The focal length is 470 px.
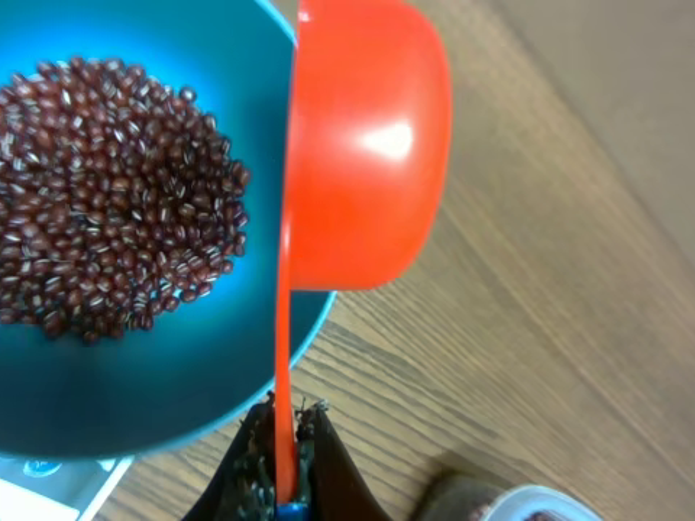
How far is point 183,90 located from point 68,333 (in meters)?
0.112

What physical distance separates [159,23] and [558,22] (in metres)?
0.291

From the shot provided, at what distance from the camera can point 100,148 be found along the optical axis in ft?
0.590

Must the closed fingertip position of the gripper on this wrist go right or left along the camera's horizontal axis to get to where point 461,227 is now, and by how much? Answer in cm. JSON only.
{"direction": "right", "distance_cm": 8.8}

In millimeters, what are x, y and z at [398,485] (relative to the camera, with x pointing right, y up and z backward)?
(34, -151, -319)

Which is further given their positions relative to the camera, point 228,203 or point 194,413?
point 228,203

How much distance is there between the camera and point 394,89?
0.294 ft

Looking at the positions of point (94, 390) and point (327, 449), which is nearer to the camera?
point (327, 449)

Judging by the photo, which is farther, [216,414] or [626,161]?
[626,161]

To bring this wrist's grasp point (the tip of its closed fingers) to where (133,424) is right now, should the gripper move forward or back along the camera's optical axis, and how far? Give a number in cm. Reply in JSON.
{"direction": "forward", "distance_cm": 5.8}

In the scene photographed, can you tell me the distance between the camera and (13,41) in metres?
0.155

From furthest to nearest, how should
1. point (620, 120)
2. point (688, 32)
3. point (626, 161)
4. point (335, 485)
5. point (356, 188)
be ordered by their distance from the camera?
point (626, 161), point (620, 120), point (688, 32), point (356, 188), point (335, 485)

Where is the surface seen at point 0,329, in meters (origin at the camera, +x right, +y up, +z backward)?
(-0.130, -0.026, -0.162)

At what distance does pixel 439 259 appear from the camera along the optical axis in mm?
330

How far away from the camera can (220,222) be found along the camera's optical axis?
0.674 ft

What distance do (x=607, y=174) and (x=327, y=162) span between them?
1.307 ft

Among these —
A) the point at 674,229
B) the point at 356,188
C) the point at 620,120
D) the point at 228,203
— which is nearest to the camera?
the point at 356,188

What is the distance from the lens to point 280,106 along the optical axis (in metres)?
0.183

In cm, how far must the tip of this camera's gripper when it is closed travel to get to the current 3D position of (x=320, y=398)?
20.0

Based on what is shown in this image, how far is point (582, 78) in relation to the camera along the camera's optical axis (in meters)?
0.373

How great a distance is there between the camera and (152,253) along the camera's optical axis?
193mm

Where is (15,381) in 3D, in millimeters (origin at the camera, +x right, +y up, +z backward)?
(-116, -43, -153)

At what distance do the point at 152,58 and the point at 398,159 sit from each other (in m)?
0.144

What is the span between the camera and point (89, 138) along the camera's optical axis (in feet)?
0.584

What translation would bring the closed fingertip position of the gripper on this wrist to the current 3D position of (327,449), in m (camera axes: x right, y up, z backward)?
(0.007, 0.005, 0.021)

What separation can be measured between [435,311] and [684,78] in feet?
0.753

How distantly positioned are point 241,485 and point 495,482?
35.4cm
